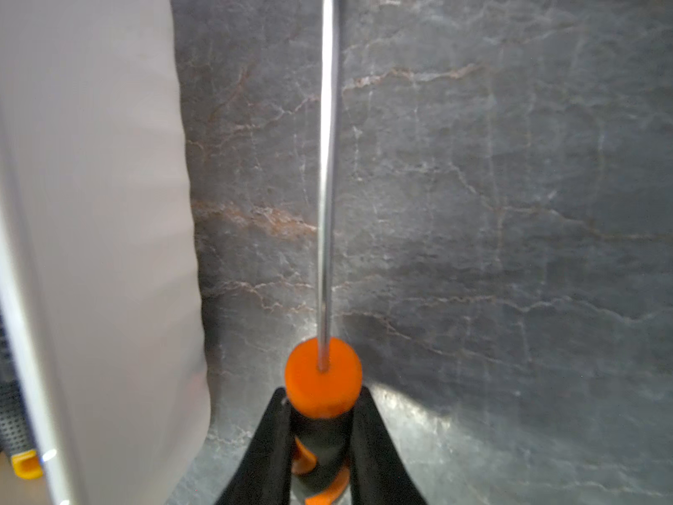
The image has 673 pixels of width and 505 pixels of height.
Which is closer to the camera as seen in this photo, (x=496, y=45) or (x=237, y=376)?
(x=496, y=45)

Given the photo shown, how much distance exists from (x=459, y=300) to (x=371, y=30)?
0.094 m

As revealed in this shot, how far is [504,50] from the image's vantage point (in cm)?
9.1

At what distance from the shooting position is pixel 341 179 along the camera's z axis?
4.29 inches

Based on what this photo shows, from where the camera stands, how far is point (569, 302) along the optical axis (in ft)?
0.311

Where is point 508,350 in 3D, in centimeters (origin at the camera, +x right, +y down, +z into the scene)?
(5.7, 3.1, 10.1)

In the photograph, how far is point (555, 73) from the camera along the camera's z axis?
0.089m

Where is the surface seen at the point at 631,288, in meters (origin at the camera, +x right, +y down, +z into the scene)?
(0.086, 0.010, 0.090)

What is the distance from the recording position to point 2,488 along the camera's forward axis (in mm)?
121

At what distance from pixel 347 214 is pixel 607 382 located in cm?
9.5

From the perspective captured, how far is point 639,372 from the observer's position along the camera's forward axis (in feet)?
0.303

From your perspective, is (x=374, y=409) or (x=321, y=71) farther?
(x=321, y=71)

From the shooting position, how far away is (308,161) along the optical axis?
11.2 cm

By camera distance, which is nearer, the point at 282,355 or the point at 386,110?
the point at 386,110

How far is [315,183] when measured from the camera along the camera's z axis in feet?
0.367

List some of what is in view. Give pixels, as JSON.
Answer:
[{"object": "box wall", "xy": [86, 219]}, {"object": "screwdriver", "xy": [323, 380]}]

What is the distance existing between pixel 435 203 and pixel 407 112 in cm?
3.1

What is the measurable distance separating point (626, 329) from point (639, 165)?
45mm
